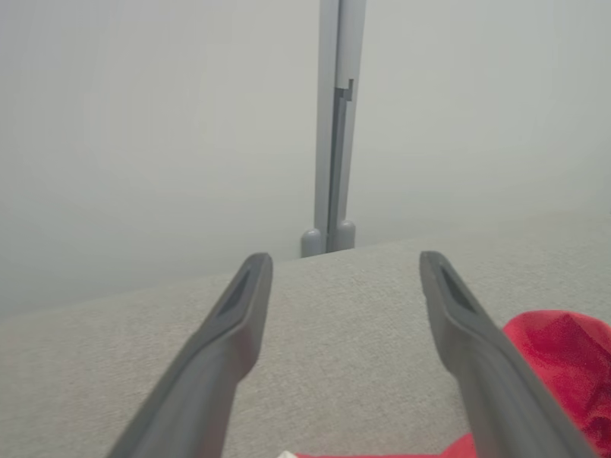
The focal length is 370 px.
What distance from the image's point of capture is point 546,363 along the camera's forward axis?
0.196 meters

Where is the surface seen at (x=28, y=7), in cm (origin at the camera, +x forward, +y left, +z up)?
(40.8, 29.4, 23.5)

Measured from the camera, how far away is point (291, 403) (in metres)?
0.233

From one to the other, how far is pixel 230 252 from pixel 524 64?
0.657m

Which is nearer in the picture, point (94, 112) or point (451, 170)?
point (94, 112)

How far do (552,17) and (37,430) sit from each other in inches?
35.42

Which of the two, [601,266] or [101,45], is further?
[101,45]

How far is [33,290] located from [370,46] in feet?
1.976

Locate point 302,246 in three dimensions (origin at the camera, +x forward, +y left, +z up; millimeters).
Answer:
(703, 4, -34)

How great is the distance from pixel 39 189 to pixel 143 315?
299 mm

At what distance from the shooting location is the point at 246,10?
0.482 meters

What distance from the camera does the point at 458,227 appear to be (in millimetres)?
832

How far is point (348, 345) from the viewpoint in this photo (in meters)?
0.273

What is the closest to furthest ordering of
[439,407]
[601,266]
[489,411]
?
[489,411] → [439,407] → [601,266]

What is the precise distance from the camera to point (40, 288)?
564mm

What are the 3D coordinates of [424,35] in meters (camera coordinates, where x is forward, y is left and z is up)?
(0.582, -0.194, 0.318)

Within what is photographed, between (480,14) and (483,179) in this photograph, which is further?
(483,179)

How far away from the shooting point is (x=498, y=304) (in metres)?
0.310

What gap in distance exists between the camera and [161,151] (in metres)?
0.531

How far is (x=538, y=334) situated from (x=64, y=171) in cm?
54.5

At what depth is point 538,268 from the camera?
14.40 inches

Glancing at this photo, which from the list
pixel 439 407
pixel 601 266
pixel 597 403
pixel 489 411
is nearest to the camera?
pixel 489 411

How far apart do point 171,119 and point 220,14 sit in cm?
14.9
